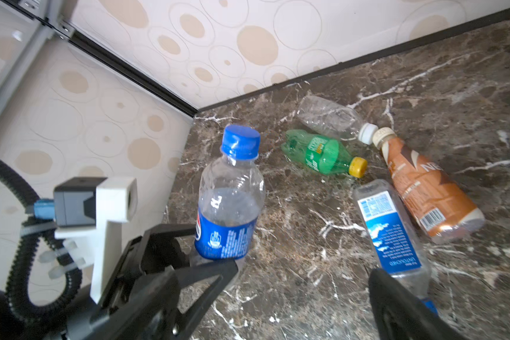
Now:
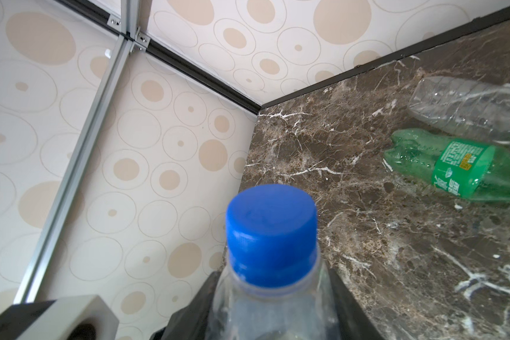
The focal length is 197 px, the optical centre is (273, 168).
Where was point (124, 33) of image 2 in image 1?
[42, 19]
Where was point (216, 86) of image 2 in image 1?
[151, 86]
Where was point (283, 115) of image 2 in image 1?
[216, 119]
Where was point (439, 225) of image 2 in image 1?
[313, 194]
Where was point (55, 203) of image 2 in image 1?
out of view
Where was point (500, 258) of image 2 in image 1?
[340, 209]
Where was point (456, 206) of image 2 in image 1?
[322, 180]
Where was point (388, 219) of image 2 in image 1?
[286, 195]
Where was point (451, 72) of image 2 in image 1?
[324, 95]
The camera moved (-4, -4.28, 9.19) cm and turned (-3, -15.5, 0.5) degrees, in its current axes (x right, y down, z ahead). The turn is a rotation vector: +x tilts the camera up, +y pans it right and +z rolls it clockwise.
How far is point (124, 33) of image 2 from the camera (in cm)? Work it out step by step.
In image 1: (42, 19)
Lens distortion: small, but non-square pixels can throw off triangulation
Estimated depth: about 50.4 cm
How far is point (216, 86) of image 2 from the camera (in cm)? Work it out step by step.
In image 1: (151, 86)
Lens distortion: small, but non-square pixels can throw off triangulation
Estimated depth: about 66.9 cm
